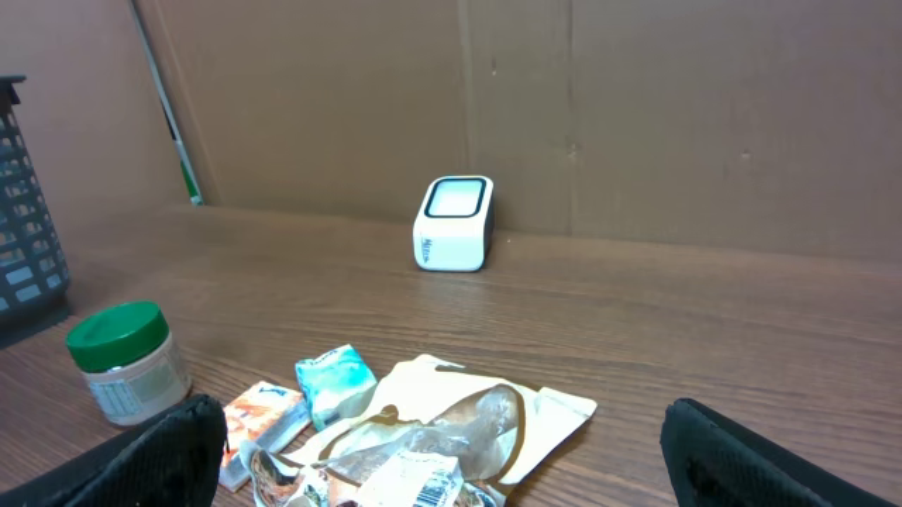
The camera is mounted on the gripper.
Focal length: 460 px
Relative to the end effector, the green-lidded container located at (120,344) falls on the left.
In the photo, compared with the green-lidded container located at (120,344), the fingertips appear lower.
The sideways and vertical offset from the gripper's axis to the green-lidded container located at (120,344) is 9.9in to the left and 5.4in down.
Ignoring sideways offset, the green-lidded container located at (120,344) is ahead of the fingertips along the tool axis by 8.3in.
